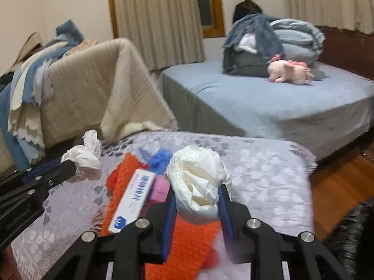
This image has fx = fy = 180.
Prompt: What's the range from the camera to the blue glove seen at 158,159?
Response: 31.5 cm

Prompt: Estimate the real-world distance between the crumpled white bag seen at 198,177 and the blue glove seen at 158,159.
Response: 20.8 cm

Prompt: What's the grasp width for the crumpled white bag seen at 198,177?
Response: 3.9 cm

